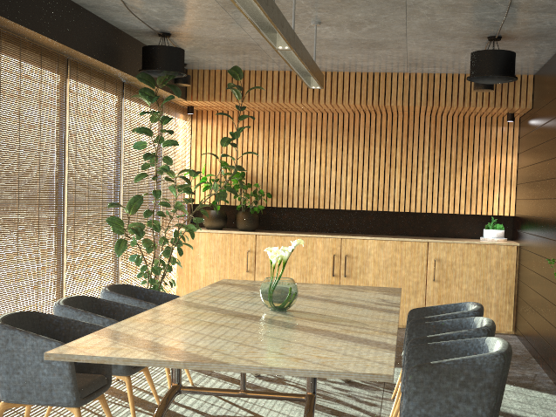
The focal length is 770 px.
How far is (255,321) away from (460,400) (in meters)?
1.52

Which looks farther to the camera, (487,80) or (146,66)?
(146,66)

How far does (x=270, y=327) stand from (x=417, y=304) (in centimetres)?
611

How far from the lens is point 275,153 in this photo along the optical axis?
38.5ft

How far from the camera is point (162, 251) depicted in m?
9.48

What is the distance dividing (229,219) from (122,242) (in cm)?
335

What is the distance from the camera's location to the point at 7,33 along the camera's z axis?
6571mm

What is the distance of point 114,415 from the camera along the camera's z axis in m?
6.16

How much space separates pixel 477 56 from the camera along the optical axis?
7.77 m

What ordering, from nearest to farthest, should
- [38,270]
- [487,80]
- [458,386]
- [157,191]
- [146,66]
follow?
[458,386], [38,270], [487,80], [146,66], [157,191]

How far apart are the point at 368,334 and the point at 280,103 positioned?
242 inches

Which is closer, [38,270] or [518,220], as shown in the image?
[38,270]

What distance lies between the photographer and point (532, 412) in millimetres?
6560

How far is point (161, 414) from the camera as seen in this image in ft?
14.6

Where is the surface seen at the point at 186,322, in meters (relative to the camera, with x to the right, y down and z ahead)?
(-0.61, 0.76, 5.17)

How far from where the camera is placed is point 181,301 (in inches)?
243

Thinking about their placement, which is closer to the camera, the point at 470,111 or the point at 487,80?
the point at 487,80

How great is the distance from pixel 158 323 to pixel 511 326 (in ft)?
22.5

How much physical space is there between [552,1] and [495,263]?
4919 millimetres

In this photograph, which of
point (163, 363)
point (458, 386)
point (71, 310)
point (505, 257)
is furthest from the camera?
point (505, 257)

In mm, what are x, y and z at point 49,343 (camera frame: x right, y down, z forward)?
(-1416, 838, 4837)

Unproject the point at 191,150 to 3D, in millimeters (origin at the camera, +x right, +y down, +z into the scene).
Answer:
(-1315, -881, 11951)

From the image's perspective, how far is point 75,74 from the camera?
7.87m
